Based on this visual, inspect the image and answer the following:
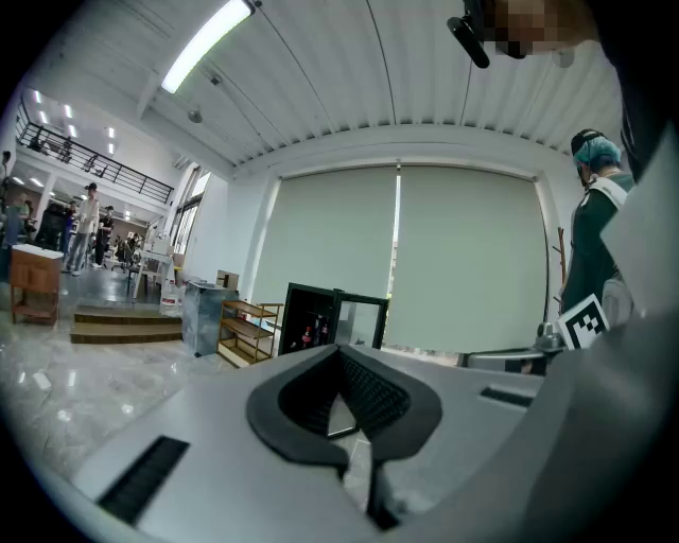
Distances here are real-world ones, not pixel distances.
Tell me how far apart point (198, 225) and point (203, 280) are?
4.580 ft

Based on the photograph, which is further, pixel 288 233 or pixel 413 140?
pixel 288 233

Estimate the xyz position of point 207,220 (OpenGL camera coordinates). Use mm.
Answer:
(-2594, 970, -2670)

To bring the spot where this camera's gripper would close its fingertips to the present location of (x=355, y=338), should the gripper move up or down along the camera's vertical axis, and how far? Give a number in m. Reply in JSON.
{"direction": "down", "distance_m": 0.379}

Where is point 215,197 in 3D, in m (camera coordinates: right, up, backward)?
(-2.468, 1.447, -2.702)

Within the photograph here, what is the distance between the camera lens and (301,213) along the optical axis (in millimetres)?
2020

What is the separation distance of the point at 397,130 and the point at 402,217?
1045mm

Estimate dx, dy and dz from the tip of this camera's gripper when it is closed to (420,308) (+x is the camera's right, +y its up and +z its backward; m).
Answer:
(0.766, -0.315, -1.237)

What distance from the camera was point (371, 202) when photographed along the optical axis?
1704mm

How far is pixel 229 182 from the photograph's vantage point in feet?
8.459

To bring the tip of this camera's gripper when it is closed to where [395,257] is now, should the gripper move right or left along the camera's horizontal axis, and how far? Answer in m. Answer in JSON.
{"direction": "right", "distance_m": 0.573}

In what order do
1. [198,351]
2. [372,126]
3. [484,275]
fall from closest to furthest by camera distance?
[484,275] < [198,351] < [372,126]

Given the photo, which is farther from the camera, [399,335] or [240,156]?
[240,156]

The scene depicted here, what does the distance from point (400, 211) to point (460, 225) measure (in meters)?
0.630

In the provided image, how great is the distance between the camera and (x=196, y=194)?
3.821 metres

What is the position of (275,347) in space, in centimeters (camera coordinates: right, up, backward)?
(-66.9, -88.0, -160.9)

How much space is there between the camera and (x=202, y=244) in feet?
8.462

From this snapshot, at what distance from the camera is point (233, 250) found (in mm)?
2111

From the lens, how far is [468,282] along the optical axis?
1.224 metres

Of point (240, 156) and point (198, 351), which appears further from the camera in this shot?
point (240, 156)

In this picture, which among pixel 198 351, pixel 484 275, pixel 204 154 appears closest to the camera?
pixel 484 275

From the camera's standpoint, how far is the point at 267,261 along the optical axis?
2.086 meters

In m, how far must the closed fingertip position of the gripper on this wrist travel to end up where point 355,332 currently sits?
0.891

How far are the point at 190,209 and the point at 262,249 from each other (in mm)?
4457

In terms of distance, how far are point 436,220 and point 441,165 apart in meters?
0.720

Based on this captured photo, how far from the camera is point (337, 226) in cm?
180.1

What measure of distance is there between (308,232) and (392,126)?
1629 millimetres
